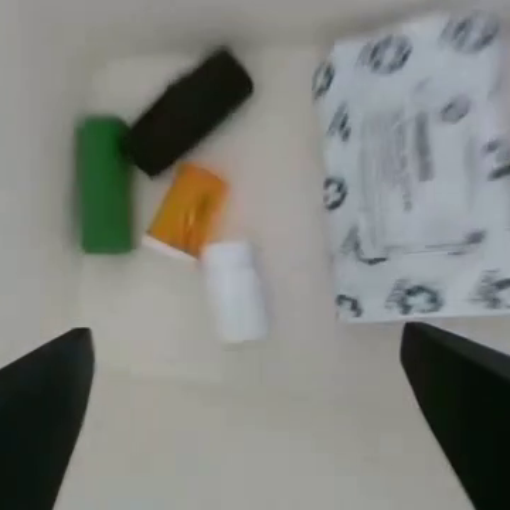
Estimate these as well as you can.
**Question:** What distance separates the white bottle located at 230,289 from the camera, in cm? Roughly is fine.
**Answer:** 35 centimetres

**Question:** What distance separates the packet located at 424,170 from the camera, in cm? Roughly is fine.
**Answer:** 28 centimetres

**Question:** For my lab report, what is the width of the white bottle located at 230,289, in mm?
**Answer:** 42 millimetres

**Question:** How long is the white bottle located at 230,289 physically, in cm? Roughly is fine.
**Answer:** 8 centimetres

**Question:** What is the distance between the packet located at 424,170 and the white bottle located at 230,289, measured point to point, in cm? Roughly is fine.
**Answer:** 15 centimetres

